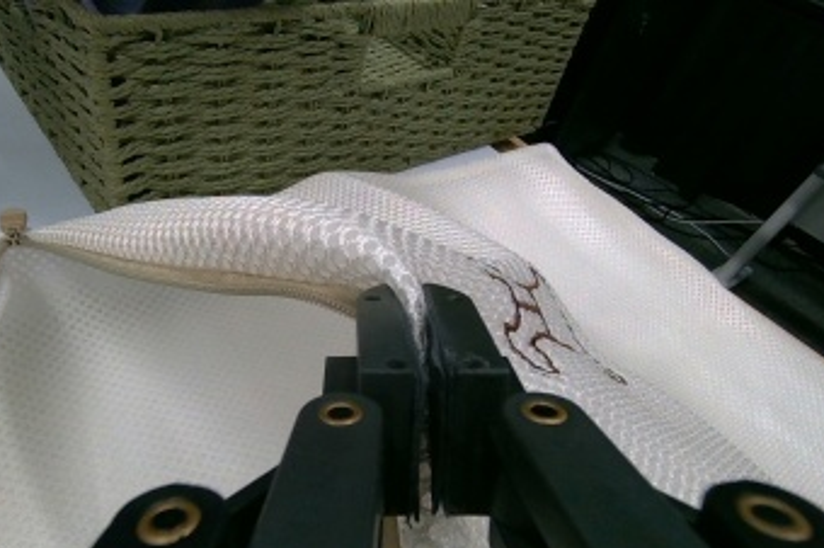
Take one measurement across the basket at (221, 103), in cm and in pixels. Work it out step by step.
Actual span ≈ 39.0 cm
Edges: (27, 105), (546, 105)
Span in the image = 546 - 27 = 519 px
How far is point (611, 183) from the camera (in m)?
1.84
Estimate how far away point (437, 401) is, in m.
0.08
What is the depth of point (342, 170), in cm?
34.6
